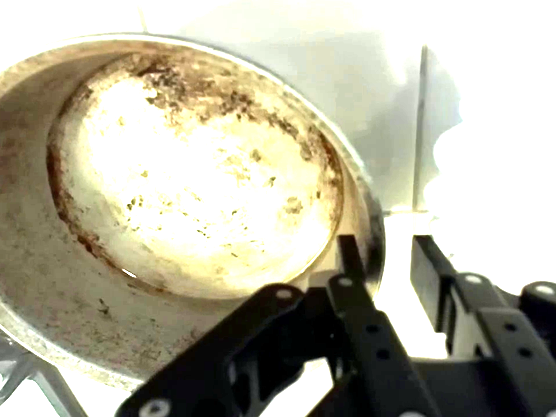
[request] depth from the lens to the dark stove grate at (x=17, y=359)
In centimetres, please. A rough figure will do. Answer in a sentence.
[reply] From where the picture was taken, the dark stove grate at (x=17, y=359) is about 29 centimetres away.
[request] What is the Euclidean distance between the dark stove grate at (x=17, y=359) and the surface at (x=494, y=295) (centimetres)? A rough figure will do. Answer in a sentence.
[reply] The surface at (x=494, y=295) lies at a distance from the dark stove grate at (x=17, y=359) of about 30 centimetres.
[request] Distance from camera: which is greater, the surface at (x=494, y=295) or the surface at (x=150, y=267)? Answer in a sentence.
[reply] As for the surface at (x=494, y=295) and the surface at (x=150, y=267), the farther away is the surface at (x=150, y=267).
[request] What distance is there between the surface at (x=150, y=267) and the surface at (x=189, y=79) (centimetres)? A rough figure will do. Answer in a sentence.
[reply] The surface at (x=189, y=79) lies at a distance from the surface at (x=150, y=267) of about 11 centimetres.
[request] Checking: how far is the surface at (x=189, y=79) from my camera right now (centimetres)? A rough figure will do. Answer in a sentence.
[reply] The distance between the lens and the surface at (x=189, y=79) is 18 centimetres.
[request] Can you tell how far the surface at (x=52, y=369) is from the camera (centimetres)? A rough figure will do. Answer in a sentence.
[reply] The surface at (x=52, y=369) lies at roughly 30 centimetres from the camera.
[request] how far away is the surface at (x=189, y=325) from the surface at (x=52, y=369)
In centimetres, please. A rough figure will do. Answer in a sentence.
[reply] As the crow flies, the surface at (x=52, y=369) to the surface at (x=189, y=325) is 14 centimetres.
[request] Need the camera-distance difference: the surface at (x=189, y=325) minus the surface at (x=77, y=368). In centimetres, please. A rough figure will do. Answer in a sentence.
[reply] Along the optical axis, the surface at (x=189, y=325) is offset behind the surface at (x=77, y=368) by 3 centimetres.
